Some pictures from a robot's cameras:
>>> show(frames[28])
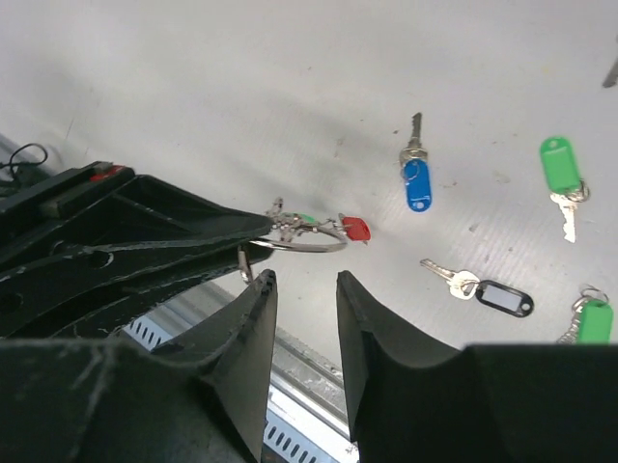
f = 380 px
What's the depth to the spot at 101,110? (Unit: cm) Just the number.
47
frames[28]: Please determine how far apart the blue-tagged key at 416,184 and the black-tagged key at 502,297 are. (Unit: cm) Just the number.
12
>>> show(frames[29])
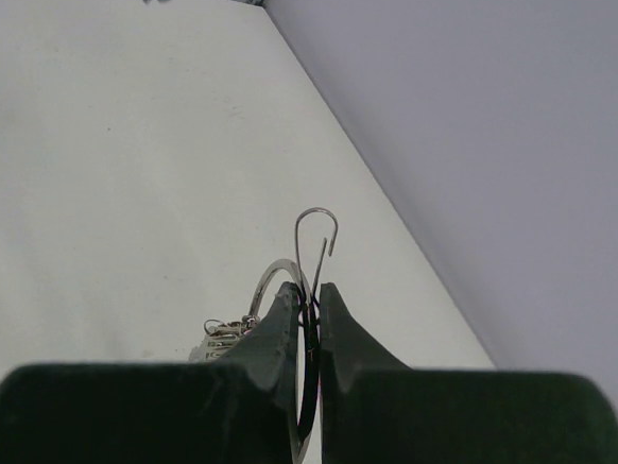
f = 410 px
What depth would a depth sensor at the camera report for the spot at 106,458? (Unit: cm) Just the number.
3
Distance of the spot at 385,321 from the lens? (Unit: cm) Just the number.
59
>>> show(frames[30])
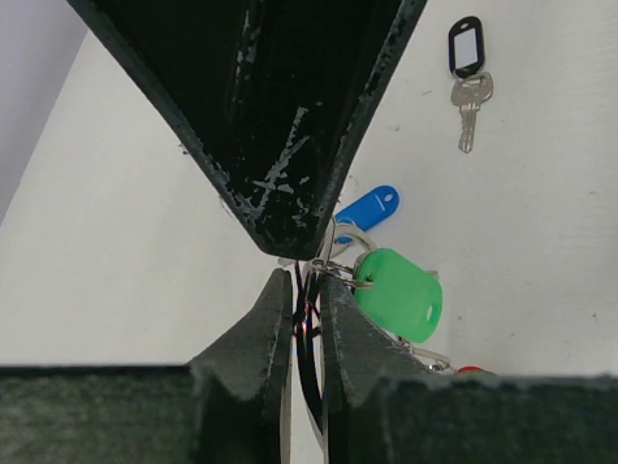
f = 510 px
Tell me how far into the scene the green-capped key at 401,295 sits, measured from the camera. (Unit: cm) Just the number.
15
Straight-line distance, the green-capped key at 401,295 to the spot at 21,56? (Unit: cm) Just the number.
70
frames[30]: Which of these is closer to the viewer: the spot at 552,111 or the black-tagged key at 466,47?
spot at 552,111
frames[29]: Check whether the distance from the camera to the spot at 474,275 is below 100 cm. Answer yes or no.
yes
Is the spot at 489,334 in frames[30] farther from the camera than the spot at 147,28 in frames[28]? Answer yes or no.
no
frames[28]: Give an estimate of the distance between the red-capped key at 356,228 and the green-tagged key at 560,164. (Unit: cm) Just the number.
18
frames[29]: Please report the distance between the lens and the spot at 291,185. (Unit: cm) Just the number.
62
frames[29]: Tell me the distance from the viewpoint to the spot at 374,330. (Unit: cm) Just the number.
57
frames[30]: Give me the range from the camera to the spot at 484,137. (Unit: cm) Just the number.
29
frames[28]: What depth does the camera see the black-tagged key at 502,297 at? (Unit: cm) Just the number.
33
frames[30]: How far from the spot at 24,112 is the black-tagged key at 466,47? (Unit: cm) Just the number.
59
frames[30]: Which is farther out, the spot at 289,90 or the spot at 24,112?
spot at 24,112
